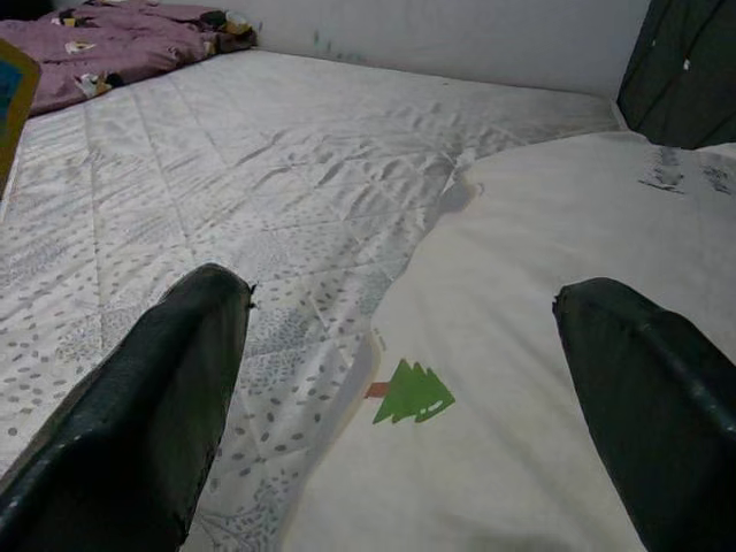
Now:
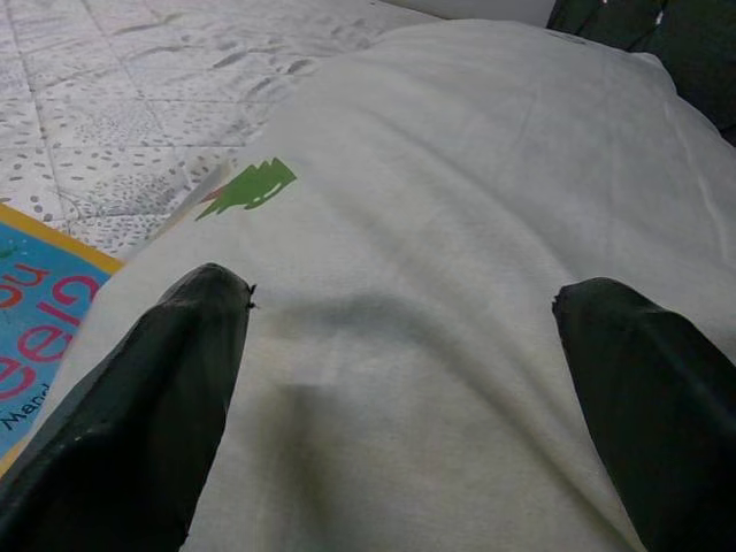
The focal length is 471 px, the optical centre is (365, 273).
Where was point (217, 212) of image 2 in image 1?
[392, 420]
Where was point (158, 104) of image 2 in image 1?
[280, 232]
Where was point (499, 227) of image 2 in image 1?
hidden
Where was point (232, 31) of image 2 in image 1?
[328, 141]
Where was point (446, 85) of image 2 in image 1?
[560, 281]
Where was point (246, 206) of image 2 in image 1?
[416, 418]
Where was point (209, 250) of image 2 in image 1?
[396, 464]
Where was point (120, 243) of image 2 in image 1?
[273, 380]
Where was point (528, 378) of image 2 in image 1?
out of view
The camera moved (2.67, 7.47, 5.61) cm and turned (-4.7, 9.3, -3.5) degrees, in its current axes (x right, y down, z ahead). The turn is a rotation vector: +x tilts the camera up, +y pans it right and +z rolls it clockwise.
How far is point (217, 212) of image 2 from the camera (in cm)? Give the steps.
Match in image 1: (392, 420)
Lens distortion: small
Without the rotation = (392, 420) rotated by (4.7, -9.3, 3.5) degrees = (308, 378)
Shift in y = 378 − 212 = 166 px
Pixels from centre = 378 − 273 = 105 px
Depth = (focal length × move down − pixels from centre × move ahead) / shift = (471 × 7.47 − 105 × 5.61) / 166 = (3518.37 − 589.05) / 166 = 2929.32 / 166 = 17.6 cm
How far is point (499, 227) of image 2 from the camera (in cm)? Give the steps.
Match in image 1: hidden, so can't triangulate
Estimated depth ≈ 13.8 cm
